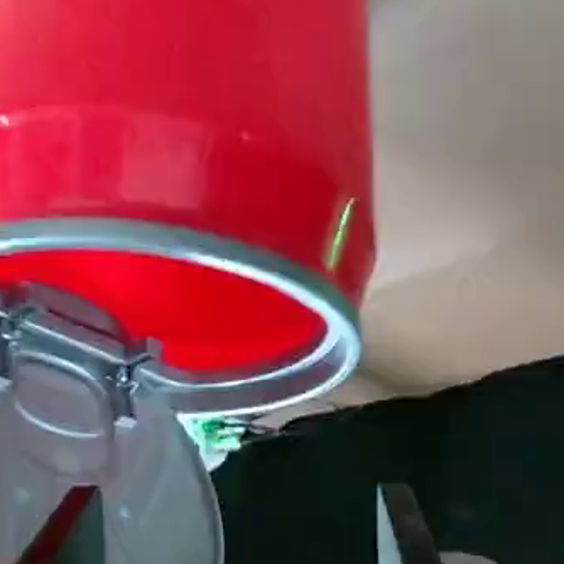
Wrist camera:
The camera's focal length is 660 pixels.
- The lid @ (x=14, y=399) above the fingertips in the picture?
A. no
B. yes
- B. yes
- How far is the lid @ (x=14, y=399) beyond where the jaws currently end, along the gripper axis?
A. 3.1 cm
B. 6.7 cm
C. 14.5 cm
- B. 6.7 cm
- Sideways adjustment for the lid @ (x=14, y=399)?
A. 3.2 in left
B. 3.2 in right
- A. 3.2 in left
